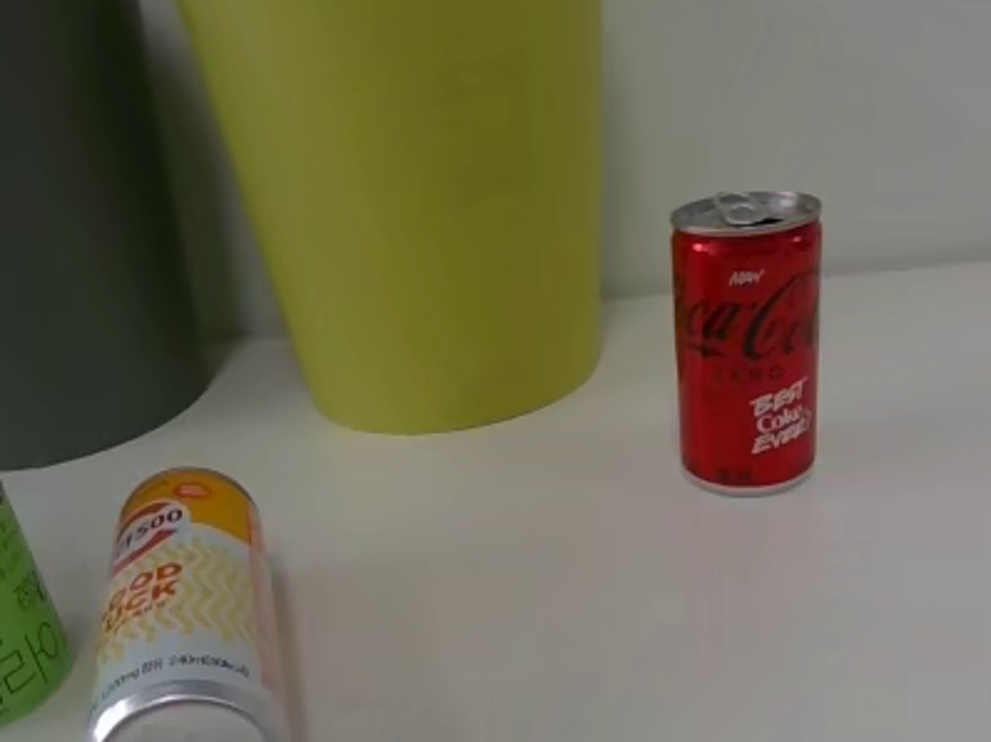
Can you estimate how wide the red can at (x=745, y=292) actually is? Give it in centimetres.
4.9 centimetres.

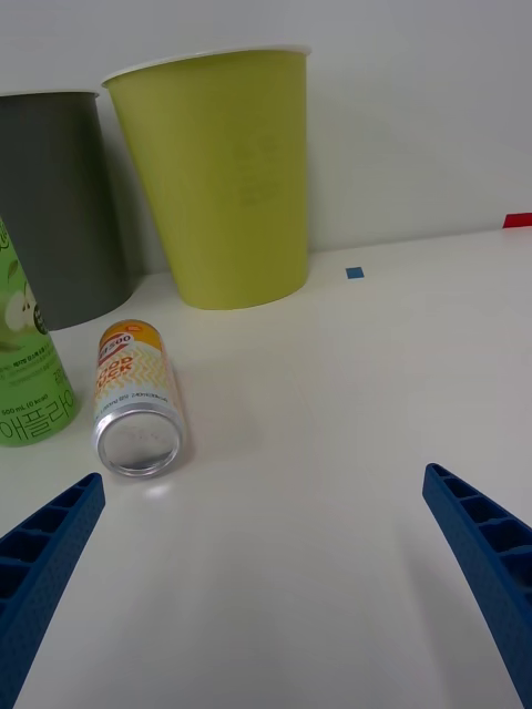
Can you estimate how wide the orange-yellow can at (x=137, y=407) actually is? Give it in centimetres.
5.0 centimetres.

